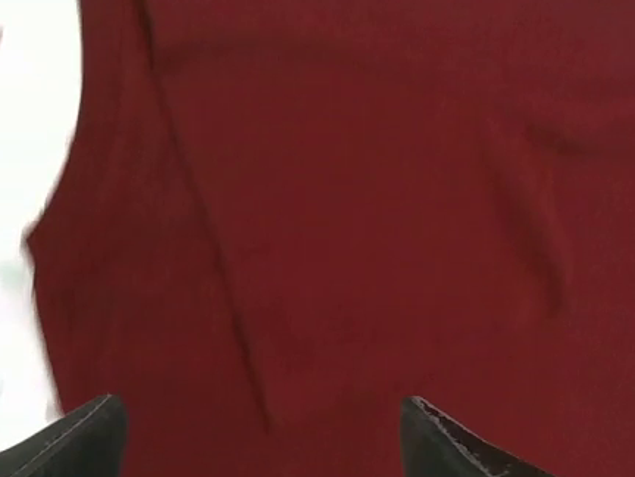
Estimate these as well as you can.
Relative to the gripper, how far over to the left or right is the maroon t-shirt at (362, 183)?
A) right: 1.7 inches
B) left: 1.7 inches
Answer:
A) right: 1.7 inches
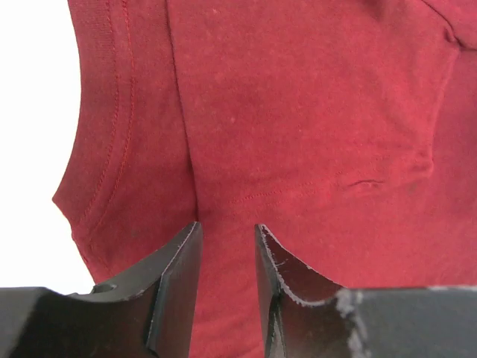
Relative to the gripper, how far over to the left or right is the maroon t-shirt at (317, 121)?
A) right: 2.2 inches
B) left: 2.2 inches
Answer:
A) right: 2.2 inches
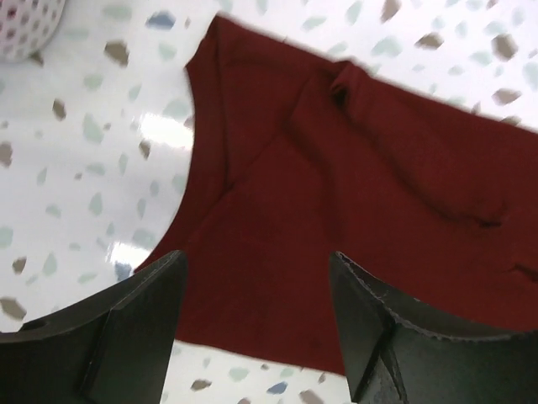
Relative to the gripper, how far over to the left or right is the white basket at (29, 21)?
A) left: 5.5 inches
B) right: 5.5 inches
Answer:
A) left: 5.5 inches
